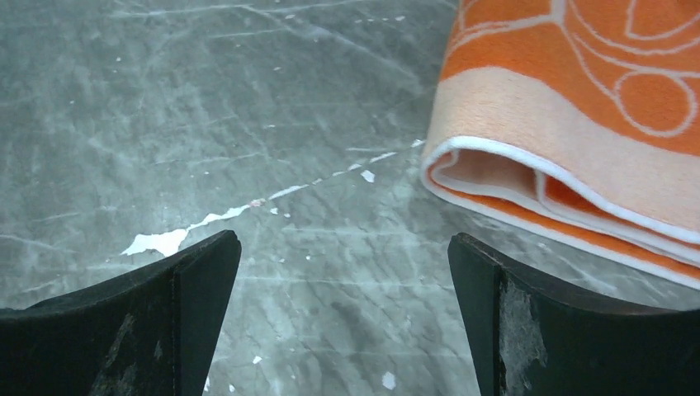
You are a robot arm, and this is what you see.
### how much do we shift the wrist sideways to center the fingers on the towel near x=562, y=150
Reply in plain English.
Measured left/right from the fingertips, the towel near x=562, y=150 sits 104 millimetres right.

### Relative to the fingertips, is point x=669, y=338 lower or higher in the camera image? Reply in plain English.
In the camera image, point x=669, y=338 appears lower than the fingertips.

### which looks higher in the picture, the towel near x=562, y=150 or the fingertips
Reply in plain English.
In the picture, the towel near x=562, y=150 appears higher than the fingertips.

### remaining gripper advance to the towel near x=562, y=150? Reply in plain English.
For the fingertips to be even with the towel near x=562, y=150, the arm must advance 44 millimetres.

